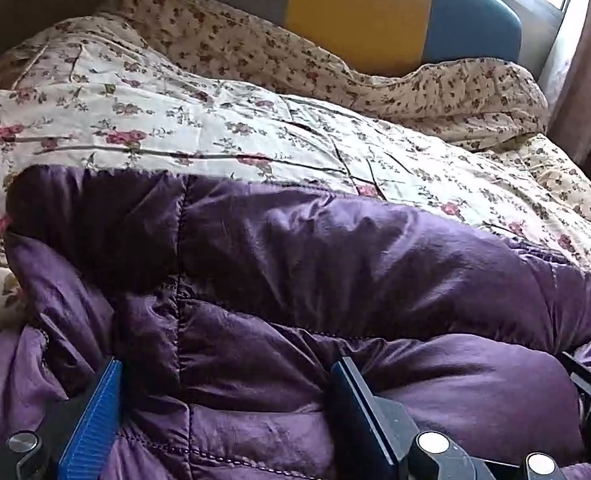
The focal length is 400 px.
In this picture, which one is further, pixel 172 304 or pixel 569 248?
pixel 569 248

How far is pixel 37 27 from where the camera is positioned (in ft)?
3.129

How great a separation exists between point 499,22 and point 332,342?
1264mm

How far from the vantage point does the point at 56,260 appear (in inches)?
4.50

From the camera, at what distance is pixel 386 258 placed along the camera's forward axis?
0.449 feet

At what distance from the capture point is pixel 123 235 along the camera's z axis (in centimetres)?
12.2

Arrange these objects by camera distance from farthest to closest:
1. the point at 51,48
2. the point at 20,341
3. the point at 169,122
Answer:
the point at 51,48 > the point at 169,122 > the point at 20,341

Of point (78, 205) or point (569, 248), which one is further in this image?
point (569, 248)

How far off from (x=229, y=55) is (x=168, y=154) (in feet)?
2.167

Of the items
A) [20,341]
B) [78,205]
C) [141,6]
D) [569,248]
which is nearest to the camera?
[20,341]

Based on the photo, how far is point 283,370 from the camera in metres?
0.111

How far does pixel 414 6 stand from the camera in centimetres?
88.1

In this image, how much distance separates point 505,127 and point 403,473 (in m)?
1.146

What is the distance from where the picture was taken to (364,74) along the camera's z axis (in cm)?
92.2

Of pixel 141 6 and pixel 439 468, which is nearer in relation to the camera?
pixel 439 468

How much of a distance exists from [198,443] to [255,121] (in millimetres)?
319

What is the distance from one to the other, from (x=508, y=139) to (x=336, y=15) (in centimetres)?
58.2

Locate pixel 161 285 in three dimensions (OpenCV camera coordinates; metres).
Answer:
(-0.043, 0.014, 0.121)

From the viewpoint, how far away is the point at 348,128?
0.558 metres

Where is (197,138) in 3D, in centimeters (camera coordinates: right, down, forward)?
(-7.8, -8.3, 30.7)

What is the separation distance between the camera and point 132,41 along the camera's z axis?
25.30 inches

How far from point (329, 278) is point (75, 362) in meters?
0.085

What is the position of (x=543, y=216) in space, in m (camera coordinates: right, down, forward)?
(0.326, -0.036, 0.443)
